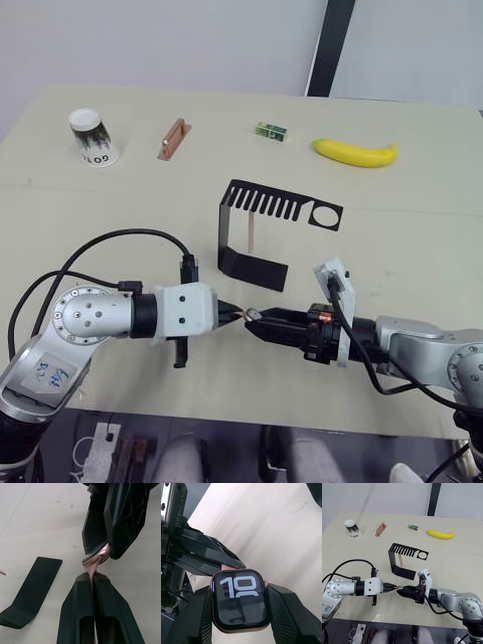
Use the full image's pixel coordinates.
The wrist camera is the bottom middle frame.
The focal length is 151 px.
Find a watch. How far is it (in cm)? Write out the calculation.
Pixel: (240, 601)
Edges: (237, 569), (243, 631)
Size in pixels = √((243 - 237)² + (631 - 569)²) = 62 px
Physical size ≈ 3.8 cm
Depth = focal length · physical size / size in pixels = 151 · 3.8 / 62 = 9.3 cm
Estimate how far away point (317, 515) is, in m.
0.176
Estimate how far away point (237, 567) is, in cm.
11.3
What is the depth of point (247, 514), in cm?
29.6
